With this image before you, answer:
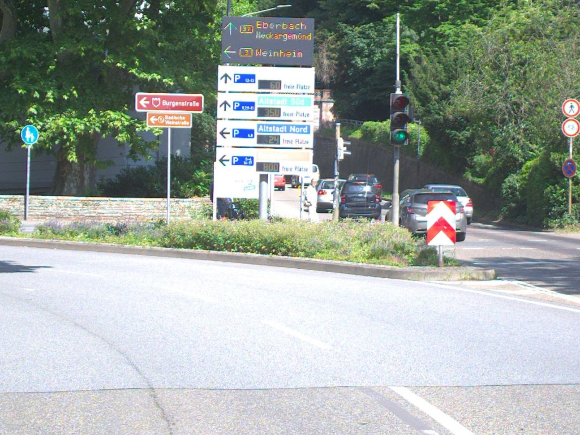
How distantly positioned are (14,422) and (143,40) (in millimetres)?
45345

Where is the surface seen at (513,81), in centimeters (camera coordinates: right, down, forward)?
(829, -500, 5697)

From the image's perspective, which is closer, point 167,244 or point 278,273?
point 278,273

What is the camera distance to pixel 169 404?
10.6 metres

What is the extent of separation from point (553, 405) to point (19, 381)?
407 centimetres

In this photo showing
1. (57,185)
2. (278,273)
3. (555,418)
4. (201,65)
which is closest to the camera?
(555,418)

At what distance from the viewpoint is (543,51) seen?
5672 cm

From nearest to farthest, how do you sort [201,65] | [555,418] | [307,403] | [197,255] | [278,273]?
[555,418]
[307,403]
[278,273]
[197,255]
[201,65]

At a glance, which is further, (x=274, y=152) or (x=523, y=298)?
(x=274, y=152)

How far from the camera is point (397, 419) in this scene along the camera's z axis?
32.5ft

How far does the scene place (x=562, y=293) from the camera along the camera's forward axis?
2238 cm

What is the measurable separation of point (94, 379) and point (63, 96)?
4085 cm

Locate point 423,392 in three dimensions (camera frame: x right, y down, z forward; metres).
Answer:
(0.98, 1.27, 11.23)

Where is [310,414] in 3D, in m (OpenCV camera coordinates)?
(0.14, 1.30, 10.24)

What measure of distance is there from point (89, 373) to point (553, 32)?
47372 millimetres

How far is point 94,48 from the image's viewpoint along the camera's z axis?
168 ft

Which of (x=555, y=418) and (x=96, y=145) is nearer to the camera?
(x=555, y=418)

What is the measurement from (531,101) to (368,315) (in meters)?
40.1

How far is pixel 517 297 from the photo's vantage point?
70.2 ft

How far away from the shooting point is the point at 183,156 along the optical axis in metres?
60.9

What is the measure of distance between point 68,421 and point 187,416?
2.57 feet

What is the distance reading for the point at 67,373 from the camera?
12322 millimetres

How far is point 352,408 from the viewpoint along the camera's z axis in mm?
10401
